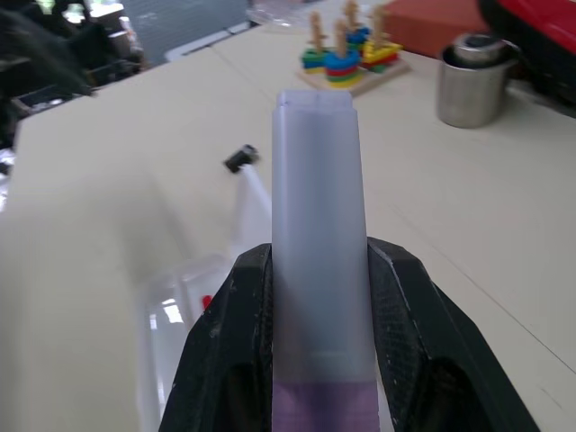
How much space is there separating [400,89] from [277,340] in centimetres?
46.6

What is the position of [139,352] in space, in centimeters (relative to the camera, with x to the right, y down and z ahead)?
(-11.4, 10.7, 27.7)

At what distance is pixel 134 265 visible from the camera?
349mm

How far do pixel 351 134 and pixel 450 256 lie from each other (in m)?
0.228

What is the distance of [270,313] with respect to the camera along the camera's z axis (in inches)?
3.15

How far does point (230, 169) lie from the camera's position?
41.6 cm

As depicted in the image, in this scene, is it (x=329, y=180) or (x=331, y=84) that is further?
(x=331, y=84)

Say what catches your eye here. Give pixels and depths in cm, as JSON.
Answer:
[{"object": "lilac marker", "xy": [320, 269], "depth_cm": 8.7}]

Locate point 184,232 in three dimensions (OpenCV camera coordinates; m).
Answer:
(-0.103, 0.016, 0.367)

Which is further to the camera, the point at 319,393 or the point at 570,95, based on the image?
the point at 570,95

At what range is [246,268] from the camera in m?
0.079

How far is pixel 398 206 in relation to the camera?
0.335m

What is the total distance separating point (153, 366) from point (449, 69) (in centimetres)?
39.4

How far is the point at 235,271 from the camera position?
0.078 m

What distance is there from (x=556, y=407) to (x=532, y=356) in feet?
0.097

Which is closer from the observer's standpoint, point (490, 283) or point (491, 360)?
point (491, 360)

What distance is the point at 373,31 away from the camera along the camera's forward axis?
47.4 cm

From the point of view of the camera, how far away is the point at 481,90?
35.6cm
